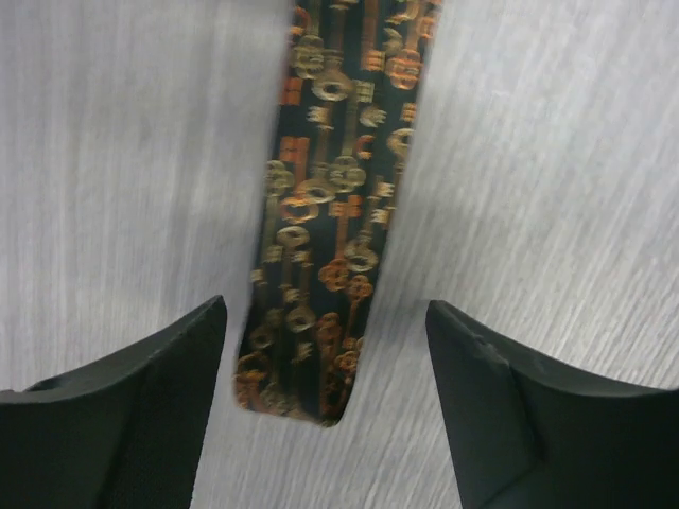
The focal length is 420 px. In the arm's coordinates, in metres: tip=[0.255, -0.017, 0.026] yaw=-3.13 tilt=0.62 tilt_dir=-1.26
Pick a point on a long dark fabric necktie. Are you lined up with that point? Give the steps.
Long dark fabric necktie: pixel (335, 167)
Spot straight below the gripper: (331, 307)
Offset right in the image ≈ 0.002 m
Offset up in the image ≈ 0.049 m
Image right, in the arm's axes = (cos(yaw), sin(yaw)) = (cos(-3.13), sin(-3.13)) = (-1.000, -0.012)
Image up, in the arm's axes = (-sin(yaw), cos(yaw)) = (0.012, -1.000)
Move = offset right * image right + offset up * image up = 0.002 * (-1.000, -0.012) + 0.049 * (0.012, -1.000) = (-0.001, -0.049) m
New position = tip + move = (0.255, -0.017) + (-0.001, -0.049) = (0.254, -0.066) m
Length of the move = sqrt((-0.001)^2 + (-0.049)^2) = 0.049 m
Lined up (within 0.02 m)? 0.049 >= 0.02, so no
